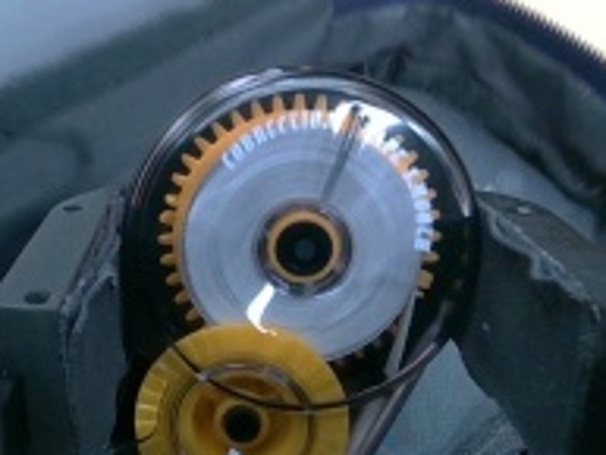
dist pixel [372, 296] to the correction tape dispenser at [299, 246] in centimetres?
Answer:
The distance is about 1.1 cm.
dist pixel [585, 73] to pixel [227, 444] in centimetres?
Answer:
The distance is about 13.6 cm.
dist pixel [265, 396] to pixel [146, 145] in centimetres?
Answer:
The distance is about 8.5 cm.
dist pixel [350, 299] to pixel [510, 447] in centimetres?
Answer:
The distance is about 7.6 cm.
